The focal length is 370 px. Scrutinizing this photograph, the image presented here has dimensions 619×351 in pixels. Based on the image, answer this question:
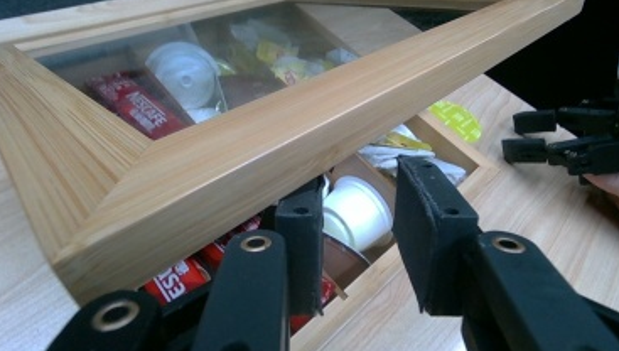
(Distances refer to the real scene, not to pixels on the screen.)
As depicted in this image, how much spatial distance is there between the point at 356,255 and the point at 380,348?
73 mm

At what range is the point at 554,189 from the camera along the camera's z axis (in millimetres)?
354

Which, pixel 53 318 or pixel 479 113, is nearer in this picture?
pixel 53 318

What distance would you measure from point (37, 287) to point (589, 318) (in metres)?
0.257

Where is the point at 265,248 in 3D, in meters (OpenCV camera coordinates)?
(-0.008, 0.014, 0.068)

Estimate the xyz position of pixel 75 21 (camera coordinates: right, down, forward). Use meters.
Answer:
(-0.228, -0.150, 0.356)

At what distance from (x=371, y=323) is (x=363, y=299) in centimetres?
8.1

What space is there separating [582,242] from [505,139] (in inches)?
4.52

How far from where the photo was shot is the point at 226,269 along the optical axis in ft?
0.208

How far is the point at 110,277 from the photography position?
0.222 ft

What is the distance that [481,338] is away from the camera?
0.214 ft

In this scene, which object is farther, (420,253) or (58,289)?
(58,289)

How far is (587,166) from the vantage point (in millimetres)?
304

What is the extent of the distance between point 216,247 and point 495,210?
0.828 ft

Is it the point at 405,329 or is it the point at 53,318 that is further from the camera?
the point at 405,329

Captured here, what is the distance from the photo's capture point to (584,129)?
0.347 m

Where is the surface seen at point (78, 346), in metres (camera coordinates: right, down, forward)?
(-0.031, 0.023, 0.051)

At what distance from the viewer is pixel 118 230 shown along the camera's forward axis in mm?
65

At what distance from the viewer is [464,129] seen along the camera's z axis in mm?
321

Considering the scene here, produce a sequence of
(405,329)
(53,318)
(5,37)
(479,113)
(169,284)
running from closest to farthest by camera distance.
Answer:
1. (169,284)
2. (53,318)
3. (405,329)
4. (5,37)
5. (479,113)

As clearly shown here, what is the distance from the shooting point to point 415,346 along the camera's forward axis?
23.6 centimetres

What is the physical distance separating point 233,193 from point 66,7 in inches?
69.03

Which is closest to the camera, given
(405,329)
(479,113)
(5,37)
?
(405,329)
